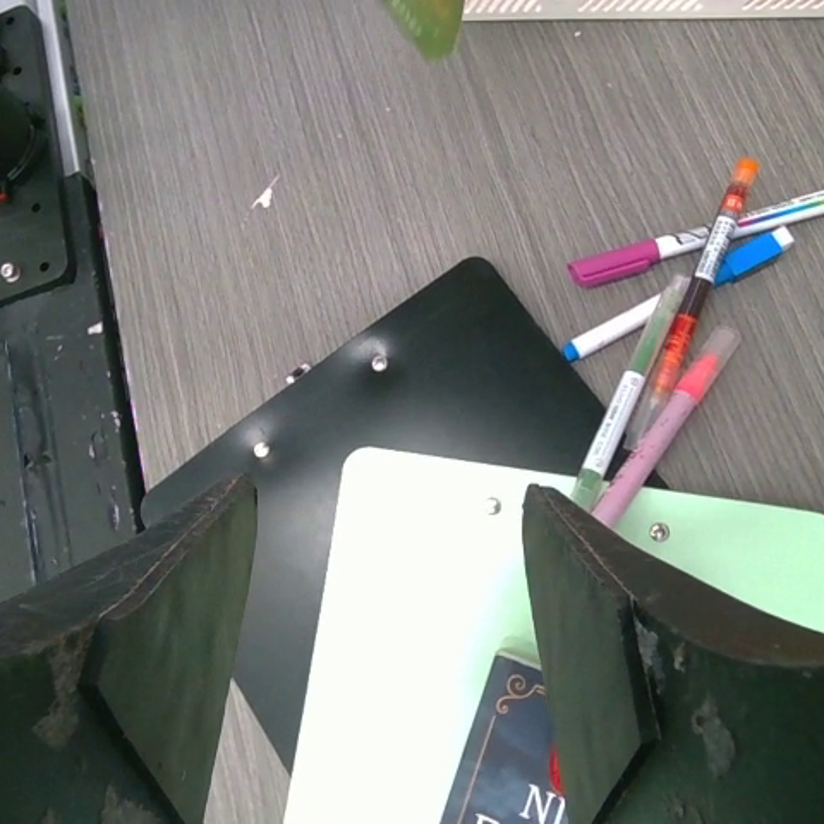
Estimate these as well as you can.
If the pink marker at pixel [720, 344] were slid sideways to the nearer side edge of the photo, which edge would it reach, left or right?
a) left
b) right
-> b
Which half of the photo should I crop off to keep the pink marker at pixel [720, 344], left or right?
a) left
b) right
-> a
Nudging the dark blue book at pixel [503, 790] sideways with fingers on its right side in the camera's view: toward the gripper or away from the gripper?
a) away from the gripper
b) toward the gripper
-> b
